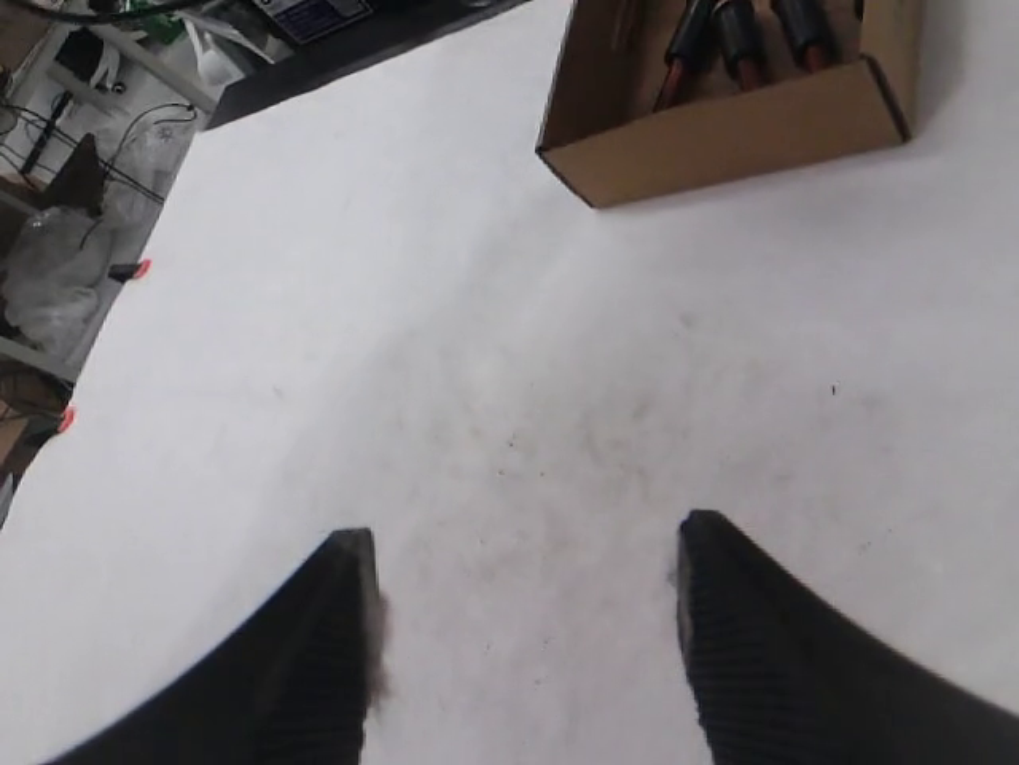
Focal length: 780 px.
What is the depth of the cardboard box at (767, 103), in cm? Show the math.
Physical size: about 15.1 cm
Opposite edges: (548, 103), (914, 103)
Apparent size = 914 - 548 = 366 px
Distance = focal length * physical size / apparent size = 780 * 15.1 / 366 = 32.2 cm
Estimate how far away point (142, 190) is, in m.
2.415
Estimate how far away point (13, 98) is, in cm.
211.9
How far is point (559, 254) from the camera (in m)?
0.386
